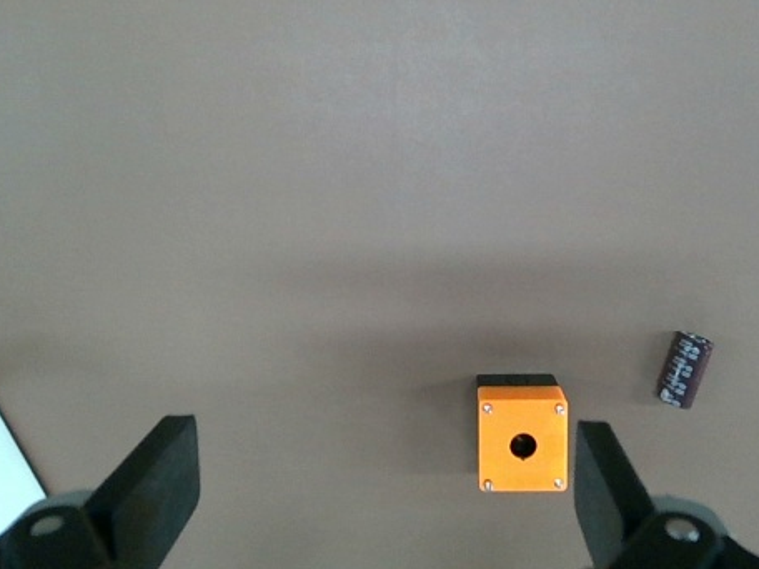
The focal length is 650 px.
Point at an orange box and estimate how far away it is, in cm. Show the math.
Location: (521, 408)
Opposite edges: (523, 375), (523, 491)
Size in the image = 491 - 375 = 116 px
True size: about 9.6 cm
Distance = focal length * true size / size in the image = 650 * 9.6 / 116 = 53.8 cm
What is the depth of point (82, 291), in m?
0.588
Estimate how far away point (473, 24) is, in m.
0.560
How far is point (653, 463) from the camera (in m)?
0.592
